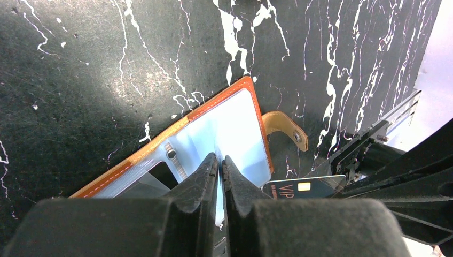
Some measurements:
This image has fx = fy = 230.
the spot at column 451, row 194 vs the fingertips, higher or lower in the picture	lower
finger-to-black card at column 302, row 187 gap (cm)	6.8
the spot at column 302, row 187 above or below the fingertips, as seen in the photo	below
